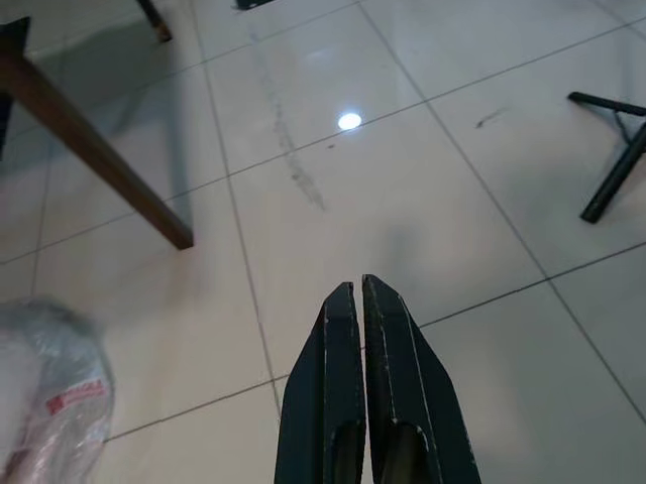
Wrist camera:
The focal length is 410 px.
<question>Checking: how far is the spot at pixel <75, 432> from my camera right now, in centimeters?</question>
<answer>Around 76.4 centimeters.</answer>
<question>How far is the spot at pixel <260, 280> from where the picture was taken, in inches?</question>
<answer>35.0 inches.</answer>
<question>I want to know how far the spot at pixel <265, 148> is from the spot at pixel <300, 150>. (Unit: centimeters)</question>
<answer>Estimated: 9.9 centimeters.</answer>
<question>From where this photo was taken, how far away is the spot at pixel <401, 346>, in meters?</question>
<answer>About 0.081 meters from the camera.</answer>
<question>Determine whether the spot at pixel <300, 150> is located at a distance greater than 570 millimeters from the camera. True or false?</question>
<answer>True.</answer>
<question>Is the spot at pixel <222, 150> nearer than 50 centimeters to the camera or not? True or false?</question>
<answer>False.</answer>
